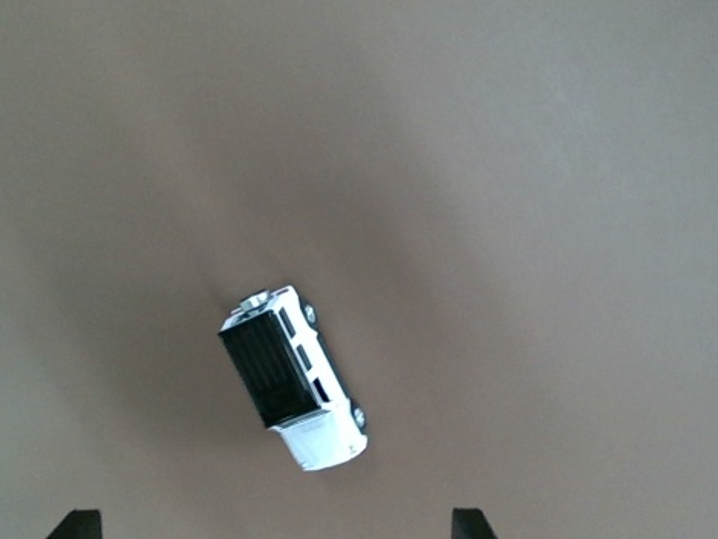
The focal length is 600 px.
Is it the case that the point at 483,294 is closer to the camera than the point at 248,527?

yep

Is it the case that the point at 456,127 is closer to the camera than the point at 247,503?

yep

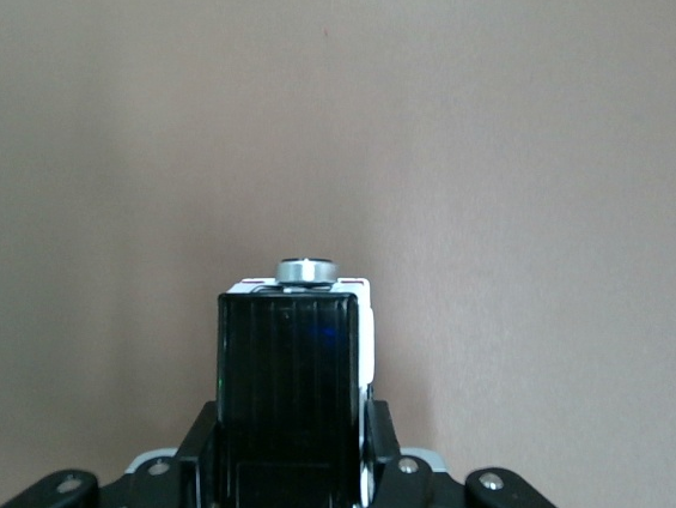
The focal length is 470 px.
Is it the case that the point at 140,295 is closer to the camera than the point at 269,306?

nope

